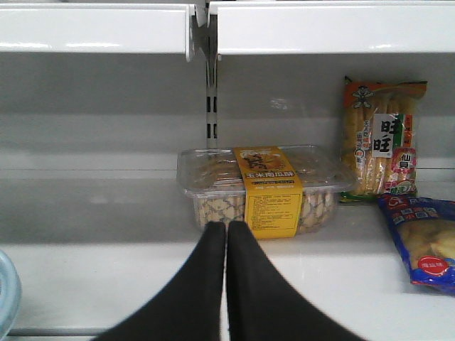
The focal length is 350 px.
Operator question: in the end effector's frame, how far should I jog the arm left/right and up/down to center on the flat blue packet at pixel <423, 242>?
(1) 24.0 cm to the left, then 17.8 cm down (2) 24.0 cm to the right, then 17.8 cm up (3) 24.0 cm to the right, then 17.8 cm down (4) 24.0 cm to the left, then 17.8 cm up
(3)
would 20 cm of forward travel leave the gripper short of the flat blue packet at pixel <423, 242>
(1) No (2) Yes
(2)
